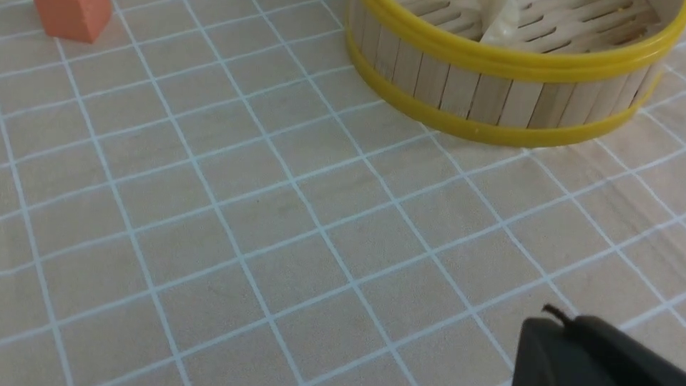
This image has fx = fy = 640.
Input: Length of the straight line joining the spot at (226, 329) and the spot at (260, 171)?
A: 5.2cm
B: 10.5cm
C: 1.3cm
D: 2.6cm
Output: B
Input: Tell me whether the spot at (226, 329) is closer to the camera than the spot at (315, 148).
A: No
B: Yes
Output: B
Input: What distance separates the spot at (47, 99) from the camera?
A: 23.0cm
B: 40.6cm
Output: B
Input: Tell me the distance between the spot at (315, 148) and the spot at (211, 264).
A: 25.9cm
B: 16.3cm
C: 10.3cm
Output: C
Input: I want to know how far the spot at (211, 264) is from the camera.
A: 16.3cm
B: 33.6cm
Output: B
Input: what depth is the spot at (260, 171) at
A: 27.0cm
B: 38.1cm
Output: B
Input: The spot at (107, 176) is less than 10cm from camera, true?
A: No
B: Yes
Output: A
